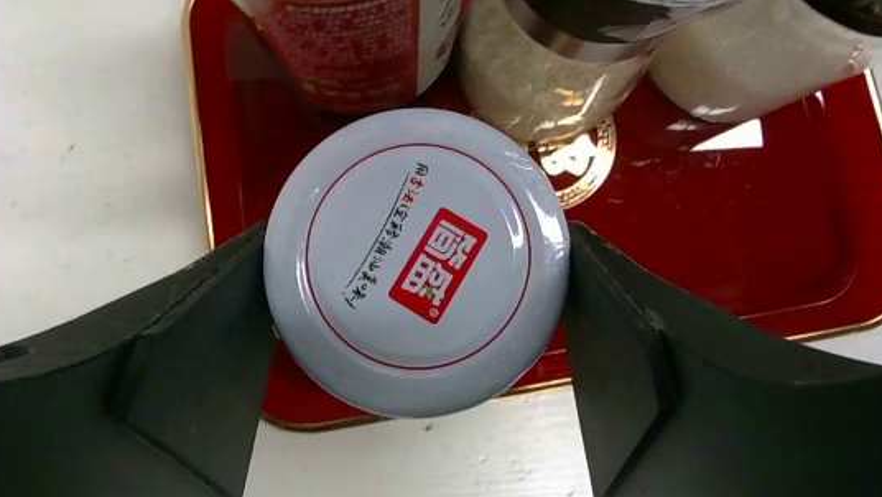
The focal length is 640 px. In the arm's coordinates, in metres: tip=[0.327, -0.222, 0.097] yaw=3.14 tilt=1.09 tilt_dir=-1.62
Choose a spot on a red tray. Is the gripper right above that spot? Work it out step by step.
Red tray: pixel (775, 218)
Going straight down, the gripper lands at: (420, 236)
Gap right in the picture ≈ 0.135 m
Gap up in the picture ≈ 0.014 m
Picture right, in the arm's axes = (cos(yaw), sin(yaw)) = (cos(3.14), sin(3.14)) = (-1.000, 0.002)
Picture up, in the arm's axes = (-sin(yaw), cos(yaw)) = (-0.002, -1.000)
Move = gap right × picture right + gap up × picture up = 0.135 × (-1.000, 0.002) + 0.014 × (-0.002, -1.000) = (-0.135, -0.014) m
Target = tip + move = (0.327, -0.222) + (-0.135, -0.014) = (0.192, -0.236) m
Length of the move = √((-0.135)² + (-0.014)²) = 0.136 m
Lined up (within 0.02 m)? 0.136 ≥ 0.02, so no
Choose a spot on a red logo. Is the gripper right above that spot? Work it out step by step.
Red logo: pixel (431, 275)
Going straight down, the gripper lands at: (420, 236)
Gap right in the picture ≈ 0.001 m
Gap up in the picture ≈ -0.010 m
Picture right, in the arm's axes = (cos(yaw), sin(yaw)) = (cos(3.14), sin(3.14)) = (-1.000, 0.002)
Picture up, in the arm's axes = (-sin(yaw), cos(yaw)) = (-0.002, -1.000)
Move = gap right × picture right + gap up × picture up = 0.001 × (-1.000, 0.002) + (-0.010) × (-0.002, -1.000) = (-0.001, 0.010) m
Target = tip + move = (0.327, -0.222) + (-0.001, 0.010) = (0.326, -0.212) m
Length of the move = √((-0.001)² + 0.010²) = 0.010 m
Lined up (within 0.02 m)? 0.010 < 0.02, so yes
